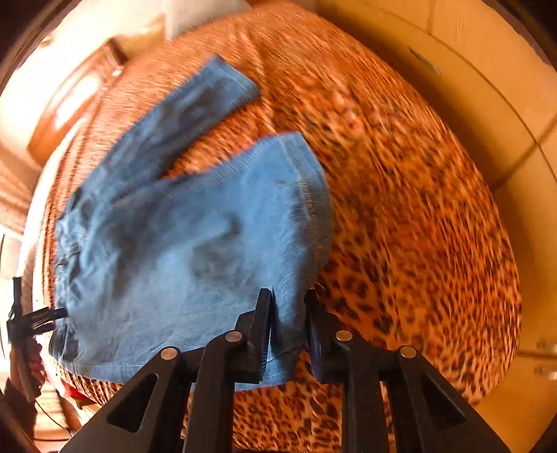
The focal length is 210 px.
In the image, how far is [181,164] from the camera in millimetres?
254

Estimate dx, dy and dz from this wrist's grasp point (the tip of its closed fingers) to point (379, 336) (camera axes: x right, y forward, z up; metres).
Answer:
(0.080, 0.024, -0.045)

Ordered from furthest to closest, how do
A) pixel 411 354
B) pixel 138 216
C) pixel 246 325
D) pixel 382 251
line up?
pixel 138 216, pixel 382 251, pixel 246 325, pixel 411 354

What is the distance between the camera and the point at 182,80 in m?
0.363

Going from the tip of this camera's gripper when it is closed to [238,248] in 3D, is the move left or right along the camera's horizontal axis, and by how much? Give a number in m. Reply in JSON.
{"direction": "left", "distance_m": 0.042}

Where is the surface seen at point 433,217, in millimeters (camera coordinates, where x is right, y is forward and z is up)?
(150, 175, 21)

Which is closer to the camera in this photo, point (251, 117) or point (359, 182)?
point (359, 182)

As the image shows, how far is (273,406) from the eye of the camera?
151 mm

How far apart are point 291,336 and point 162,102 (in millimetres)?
467

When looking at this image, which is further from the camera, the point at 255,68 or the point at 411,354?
the point at 255,68

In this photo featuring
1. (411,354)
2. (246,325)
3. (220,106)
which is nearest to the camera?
(411,354)

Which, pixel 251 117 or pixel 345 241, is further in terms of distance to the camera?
pixel 251 117

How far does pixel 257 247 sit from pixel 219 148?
15.0cm

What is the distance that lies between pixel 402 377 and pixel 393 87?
369 millimetres

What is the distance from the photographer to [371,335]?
15.5 centimetres

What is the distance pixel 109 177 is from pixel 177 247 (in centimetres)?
24.1

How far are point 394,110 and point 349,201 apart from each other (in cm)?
16.8

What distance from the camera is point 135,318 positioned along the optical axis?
194 millimetres

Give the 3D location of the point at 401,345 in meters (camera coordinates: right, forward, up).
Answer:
(0.102, 0.147, -0.091)

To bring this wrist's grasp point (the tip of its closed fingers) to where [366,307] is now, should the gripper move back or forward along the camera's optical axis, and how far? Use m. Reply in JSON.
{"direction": "forward", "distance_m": 0.034}

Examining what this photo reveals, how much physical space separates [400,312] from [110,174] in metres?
0.464

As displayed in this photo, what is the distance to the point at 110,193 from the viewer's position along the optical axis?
0.256 m

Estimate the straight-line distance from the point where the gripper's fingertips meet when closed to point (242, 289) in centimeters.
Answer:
6.4

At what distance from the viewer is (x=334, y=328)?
0.267 ft

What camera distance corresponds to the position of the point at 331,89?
9.87 inches

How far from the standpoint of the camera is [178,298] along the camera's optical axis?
19.2 cm

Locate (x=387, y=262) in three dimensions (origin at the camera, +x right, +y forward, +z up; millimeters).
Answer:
(92, 172, -20)
